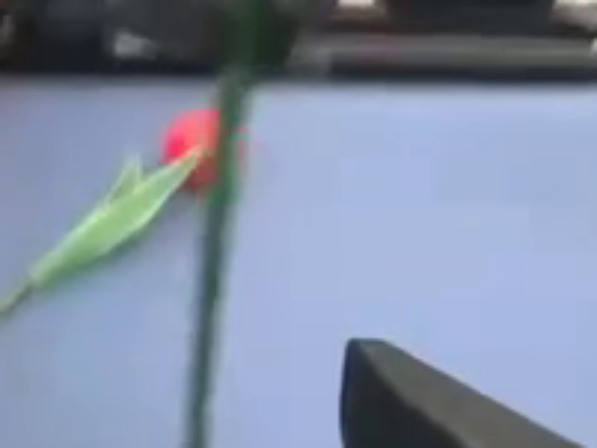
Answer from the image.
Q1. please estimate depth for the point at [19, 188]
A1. About 458 millimetres.

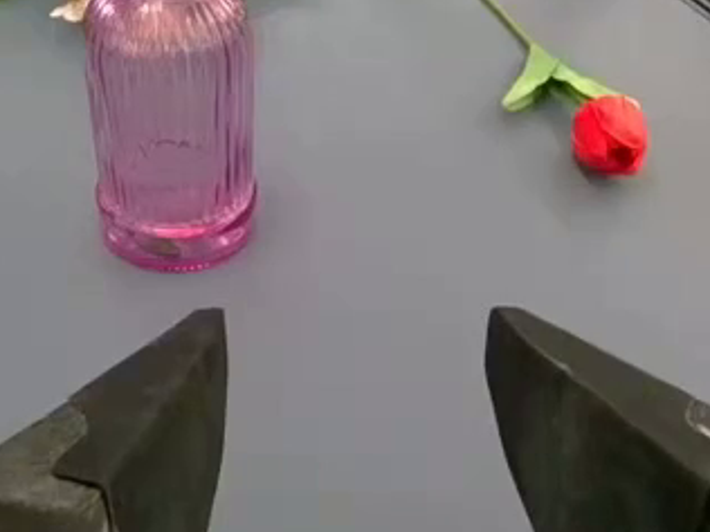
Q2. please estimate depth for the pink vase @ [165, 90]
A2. About 239 millimetres.

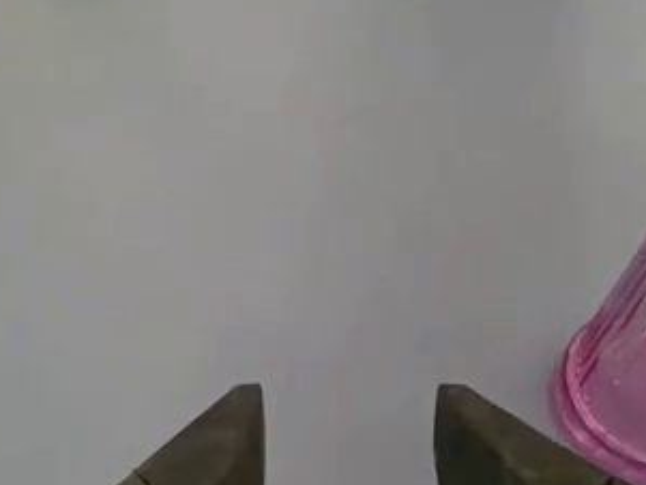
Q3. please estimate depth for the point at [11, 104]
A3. About 356 millimetres.

